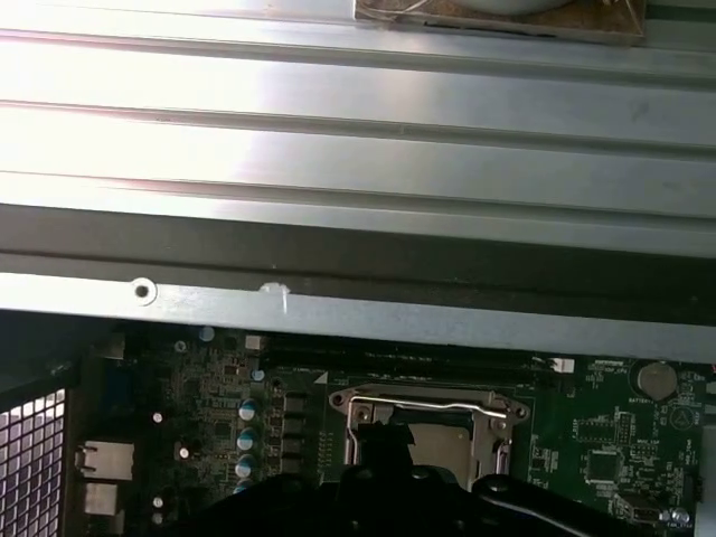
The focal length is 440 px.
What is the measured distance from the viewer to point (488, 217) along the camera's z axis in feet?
0.830

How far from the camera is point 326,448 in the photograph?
0.751 ft

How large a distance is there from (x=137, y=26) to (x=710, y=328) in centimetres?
29.6

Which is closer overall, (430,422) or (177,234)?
(177,234)

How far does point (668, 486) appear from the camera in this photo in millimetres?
230

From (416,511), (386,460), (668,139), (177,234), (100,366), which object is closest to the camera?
(177,234)

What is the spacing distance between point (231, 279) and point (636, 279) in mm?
72

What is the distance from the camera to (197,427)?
22.9 cm

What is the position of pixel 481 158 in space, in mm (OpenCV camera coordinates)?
(71, -66, 252)

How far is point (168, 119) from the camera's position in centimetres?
25.2

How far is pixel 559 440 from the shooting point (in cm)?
23.0

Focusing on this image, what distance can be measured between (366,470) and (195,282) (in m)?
0.070

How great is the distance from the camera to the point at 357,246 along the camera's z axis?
7.8 centimetres

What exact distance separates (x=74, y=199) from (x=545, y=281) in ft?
0.857

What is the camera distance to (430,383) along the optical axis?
0.749 feet

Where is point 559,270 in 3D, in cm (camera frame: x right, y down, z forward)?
(3.6, -0.1, 7.8)

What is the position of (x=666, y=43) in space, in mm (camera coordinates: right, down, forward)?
(177, -132, 251)

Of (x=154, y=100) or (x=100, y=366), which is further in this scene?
(x=154, y=100)

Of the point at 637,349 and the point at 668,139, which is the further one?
the point at 668,139

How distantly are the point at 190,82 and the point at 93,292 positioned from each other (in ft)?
0.696

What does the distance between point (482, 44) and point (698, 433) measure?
0.242 m

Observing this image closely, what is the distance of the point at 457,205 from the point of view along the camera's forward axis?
254mm

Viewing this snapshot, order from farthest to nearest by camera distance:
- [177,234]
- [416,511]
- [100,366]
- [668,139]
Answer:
1. [668,139]
2. [100,366]
3. [416,511]
4. [177,234]
